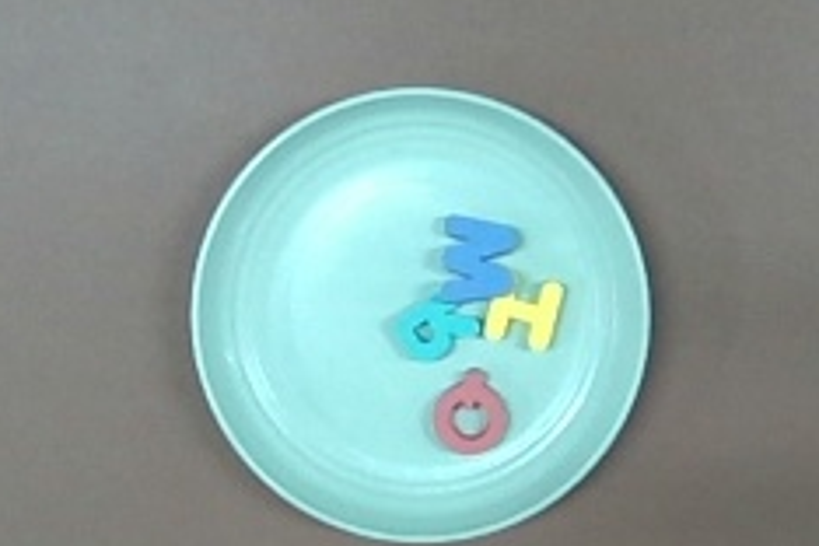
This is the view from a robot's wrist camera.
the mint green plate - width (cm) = 19.8
